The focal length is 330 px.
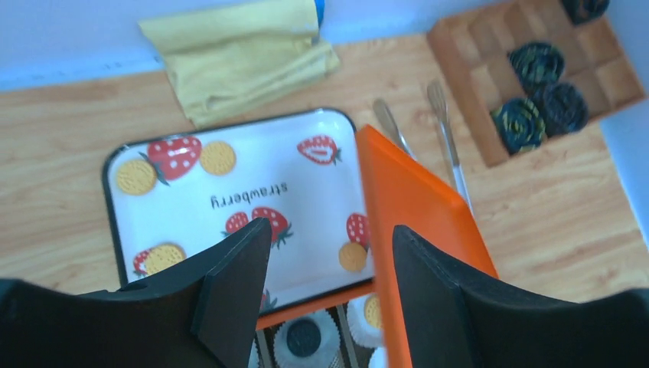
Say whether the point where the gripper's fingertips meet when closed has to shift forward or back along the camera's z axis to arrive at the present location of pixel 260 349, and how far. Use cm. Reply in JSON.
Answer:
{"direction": "forward", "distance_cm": 25.0}

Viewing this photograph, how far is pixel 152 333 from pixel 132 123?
48.6 centimetres

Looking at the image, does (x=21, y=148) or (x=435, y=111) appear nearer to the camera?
(x=21, y=148)

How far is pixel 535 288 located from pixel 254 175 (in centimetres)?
48.8

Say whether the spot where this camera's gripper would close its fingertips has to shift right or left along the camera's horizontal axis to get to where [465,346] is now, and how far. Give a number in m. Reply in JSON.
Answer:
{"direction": "right", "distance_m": 0.028}

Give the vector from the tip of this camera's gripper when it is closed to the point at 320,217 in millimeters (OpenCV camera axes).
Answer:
(-14, 25, 336)

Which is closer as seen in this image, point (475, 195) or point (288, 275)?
point (288, 275)

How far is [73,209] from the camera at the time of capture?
425mm

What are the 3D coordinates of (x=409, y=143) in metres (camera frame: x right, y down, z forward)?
(0.130, -0.071, 0.541)

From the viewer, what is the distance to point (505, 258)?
1.767ft

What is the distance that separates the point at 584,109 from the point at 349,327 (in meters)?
0.52

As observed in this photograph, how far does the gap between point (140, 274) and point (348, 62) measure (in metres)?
0.44

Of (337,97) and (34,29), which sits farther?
(337,97)

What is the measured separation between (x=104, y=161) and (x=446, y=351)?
499 mm

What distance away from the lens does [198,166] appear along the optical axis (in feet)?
1.52

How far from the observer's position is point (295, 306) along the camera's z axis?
0.44 m

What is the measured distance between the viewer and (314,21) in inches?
18.06

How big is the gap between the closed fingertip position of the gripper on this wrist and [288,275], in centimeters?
33.4

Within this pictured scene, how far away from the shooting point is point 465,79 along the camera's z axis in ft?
1.77

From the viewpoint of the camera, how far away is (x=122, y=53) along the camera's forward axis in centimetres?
45.1

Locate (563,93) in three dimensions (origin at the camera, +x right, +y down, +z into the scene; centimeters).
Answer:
(38.7, -15.5, 54.2)

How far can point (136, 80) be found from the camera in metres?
0.47

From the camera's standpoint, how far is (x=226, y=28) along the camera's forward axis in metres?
0.44

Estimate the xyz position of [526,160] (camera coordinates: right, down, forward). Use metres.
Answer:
(0.347, -0.047, 0.582)

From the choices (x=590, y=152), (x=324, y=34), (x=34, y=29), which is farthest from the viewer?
(x=590, y=152)

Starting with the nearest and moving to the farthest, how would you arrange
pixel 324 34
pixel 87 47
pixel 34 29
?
pixel 34 29 < pixel 87 47 < pixel 324 34

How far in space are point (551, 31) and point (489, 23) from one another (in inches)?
4.95
